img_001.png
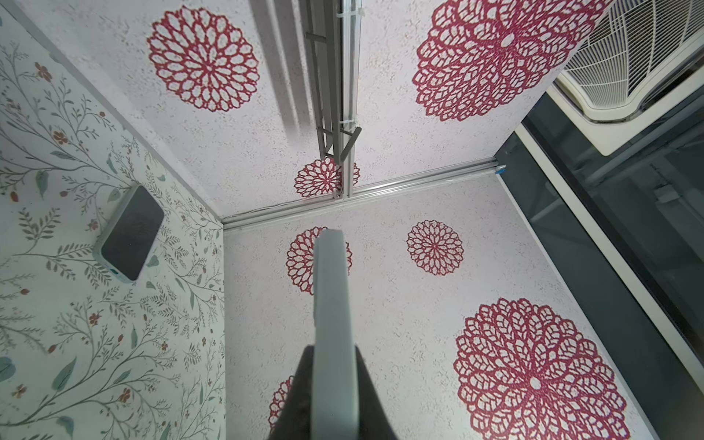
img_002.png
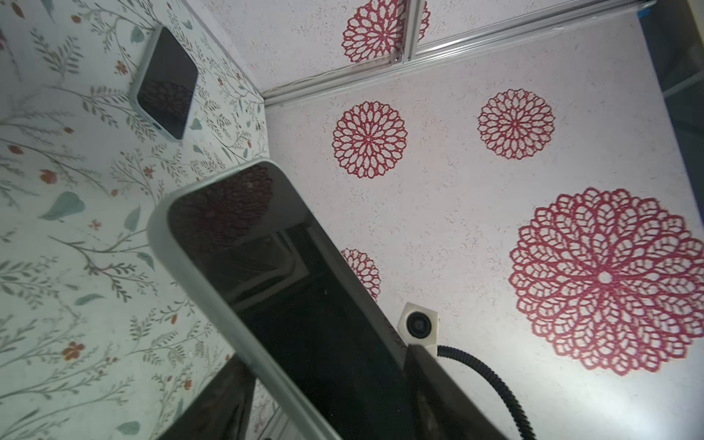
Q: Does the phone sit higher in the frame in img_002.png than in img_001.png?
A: Yes
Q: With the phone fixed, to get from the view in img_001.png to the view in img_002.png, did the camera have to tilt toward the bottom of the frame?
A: Yes
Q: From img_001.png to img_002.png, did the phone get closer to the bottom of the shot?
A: No
